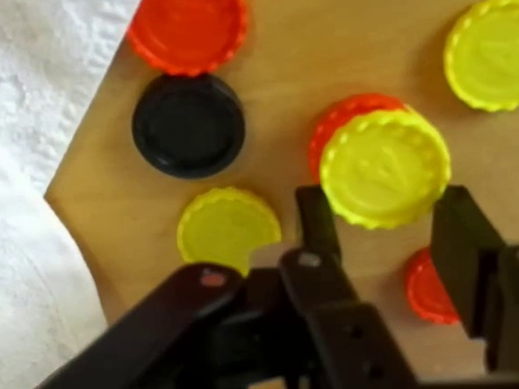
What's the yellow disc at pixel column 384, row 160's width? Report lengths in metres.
0.032 metres
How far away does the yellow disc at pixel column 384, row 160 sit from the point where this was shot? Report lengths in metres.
0.163 metres
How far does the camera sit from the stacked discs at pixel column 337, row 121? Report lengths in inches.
6.8 inches
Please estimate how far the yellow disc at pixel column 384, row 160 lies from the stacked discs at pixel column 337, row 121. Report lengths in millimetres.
18 millimetres
